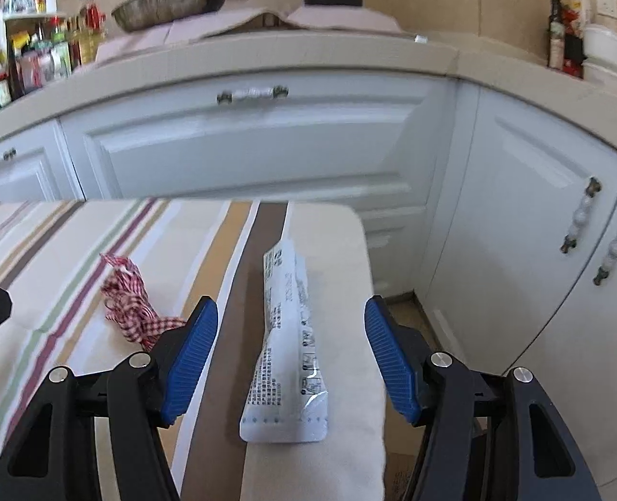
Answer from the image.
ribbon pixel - (133, 302)
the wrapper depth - 14.6 centimetres
